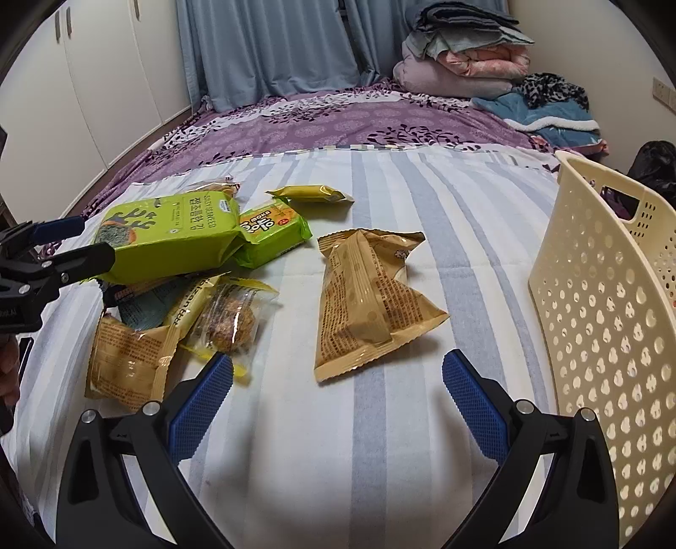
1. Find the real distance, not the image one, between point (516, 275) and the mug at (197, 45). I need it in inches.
Not visible.
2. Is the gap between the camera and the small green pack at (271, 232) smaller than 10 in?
Yes.
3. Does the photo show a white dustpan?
No.
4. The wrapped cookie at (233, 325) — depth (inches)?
6.0
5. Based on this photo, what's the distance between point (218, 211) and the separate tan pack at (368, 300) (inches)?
5.4
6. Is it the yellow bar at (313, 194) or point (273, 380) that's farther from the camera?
yellow bar at (313, 194)
